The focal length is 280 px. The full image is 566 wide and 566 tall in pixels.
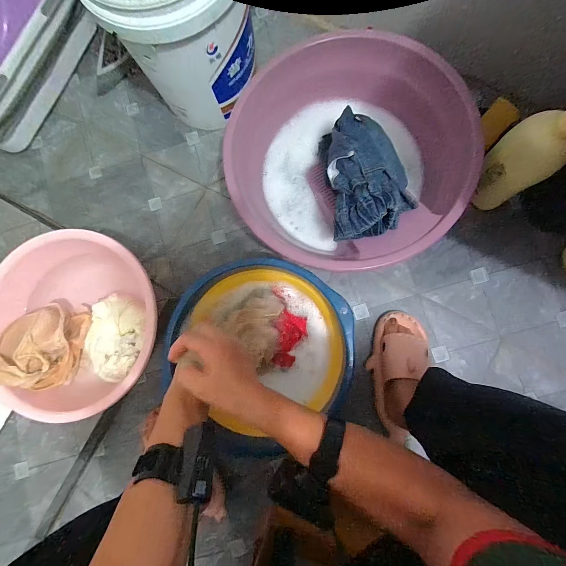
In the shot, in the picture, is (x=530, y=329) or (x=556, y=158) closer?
(x=556, y=158)

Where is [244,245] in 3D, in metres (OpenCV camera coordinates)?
(-0.096, -0.093, 0.698)

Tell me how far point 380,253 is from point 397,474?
14.55 inches

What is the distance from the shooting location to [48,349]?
0.55m

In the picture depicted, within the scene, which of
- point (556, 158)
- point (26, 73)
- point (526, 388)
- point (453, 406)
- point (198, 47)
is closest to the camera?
point (453, 406)

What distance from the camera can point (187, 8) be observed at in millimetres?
485

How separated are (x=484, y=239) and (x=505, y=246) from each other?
0.167 ft

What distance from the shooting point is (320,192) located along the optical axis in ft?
2.16

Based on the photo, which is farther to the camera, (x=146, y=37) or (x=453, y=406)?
(x=146, y=37)

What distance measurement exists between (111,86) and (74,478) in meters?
1.03

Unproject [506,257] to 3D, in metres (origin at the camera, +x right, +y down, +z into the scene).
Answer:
(0.531, -0.061, 0.660)

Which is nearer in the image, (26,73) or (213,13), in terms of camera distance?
(213,13)

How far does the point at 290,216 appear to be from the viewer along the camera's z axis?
657 mm

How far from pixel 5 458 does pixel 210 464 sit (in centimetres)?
70.1

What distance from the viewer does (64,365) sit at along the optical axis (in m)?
0.58

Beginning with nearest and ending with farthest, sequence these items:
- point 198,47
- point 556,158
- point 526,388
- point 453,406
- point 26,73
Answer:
1. point 453,406
2. point 556,158
3. point 198,47
4. point 526,388
5. point 26,73

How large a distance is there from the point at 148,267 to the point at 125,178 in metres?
0.27

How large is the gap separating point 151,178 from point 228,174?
33.0 cm

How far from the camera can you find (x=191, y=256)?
721 millimetres

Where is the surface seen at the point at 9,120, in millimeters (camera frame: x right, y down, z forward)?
(-707, -420, 720)

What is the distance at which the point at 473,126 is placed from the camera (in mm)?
513

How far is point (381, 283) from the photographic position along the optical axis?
69.3cm

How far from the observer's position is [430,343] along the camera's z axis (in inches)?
25.93
